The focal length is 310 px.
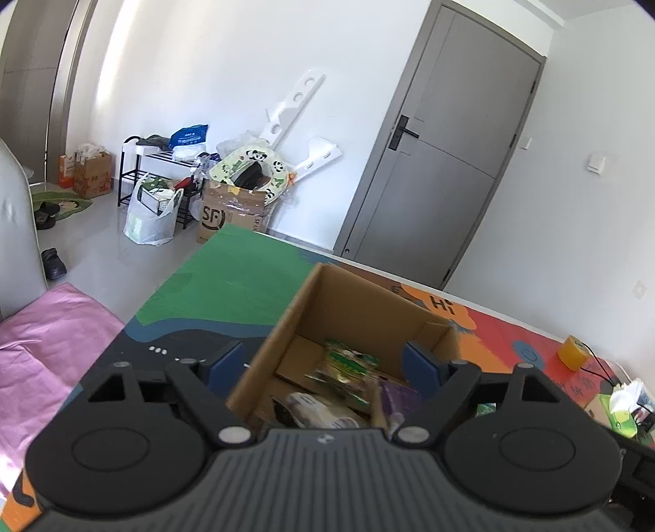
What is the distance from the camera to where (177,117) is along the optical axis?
170.1cm

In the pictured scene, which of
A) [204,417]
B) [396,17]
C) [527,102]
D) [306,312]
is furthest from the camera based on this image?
[527,102]

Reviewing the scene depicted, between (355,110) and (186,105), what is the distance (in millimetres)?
1119

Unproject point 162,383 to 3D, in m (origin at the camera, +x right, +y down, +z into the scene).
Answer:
(-0.051, 0.034, 0.081)

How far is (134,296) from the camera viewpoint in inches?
49.30

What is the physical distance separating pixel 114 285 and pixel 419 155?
73.90 inches

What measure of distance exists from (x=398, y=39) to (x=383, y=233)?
4.260 ft

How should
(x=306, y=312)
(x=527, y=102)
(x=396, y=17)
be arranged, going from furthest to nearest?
(x=527, y=102)
(x=396, y=17)
(x=306, y=312)

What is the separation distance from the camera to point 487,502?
0.037 meters

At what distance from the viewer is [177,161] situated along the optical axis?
1.669m

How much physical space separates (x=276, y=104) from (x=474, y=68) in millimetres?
1278

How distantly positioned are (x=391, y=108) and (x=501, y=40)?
0.961m

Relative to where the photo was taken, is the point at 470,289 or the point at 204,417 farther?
the point at 470,289

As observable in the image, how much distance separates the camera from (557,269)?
106.8 cm

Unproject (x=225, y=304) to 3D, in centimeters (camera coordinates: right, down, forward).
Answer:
(-12.0, 3.7, 35.7)

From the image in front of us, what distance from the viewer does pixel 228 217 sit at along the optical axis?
5.526 ft

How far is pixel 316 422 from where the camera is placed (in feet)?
0.643

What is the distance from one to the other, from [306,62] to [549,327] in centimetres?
189.7

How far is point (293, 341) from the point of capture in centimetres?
32.9

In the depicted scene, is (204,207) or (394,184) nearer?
(204,207)

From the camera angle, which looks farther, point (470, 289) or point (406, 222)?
point (406, 222)

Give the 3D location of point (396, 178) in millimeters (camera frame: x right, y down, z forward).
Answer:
(451, -604, 1825)

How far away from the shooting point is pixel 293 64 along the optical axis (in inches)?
59.92
